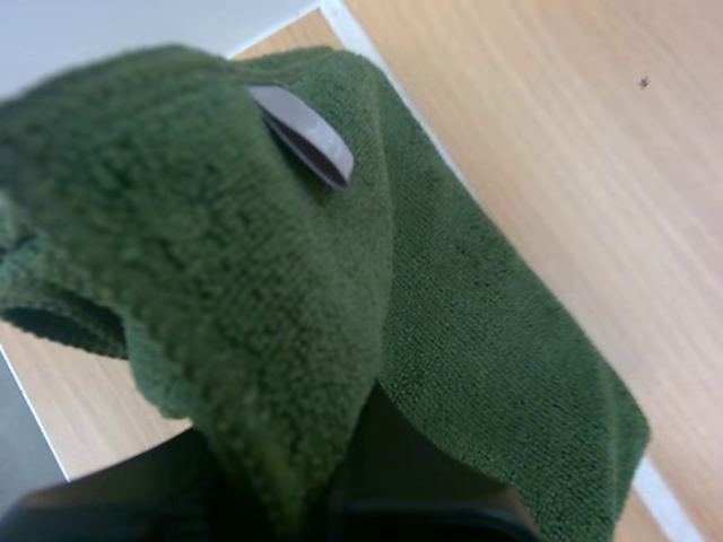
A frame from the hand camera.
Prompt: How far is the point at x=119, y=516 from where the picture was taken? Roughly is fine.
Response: 5 centimeters

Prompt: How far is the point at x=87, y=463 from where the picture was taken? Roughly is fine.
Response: 20 centimeters

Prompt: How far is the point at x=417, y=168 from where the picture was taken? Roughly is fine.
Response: 19 centimeters

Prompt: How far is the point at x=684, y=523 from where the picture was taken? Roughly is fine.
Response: 19 centimeters

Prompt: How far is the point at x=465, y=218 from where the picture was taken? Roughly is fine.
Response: 19 centimeters

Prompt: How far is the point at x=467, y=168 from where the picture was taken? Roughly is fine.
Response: 21 centimeters

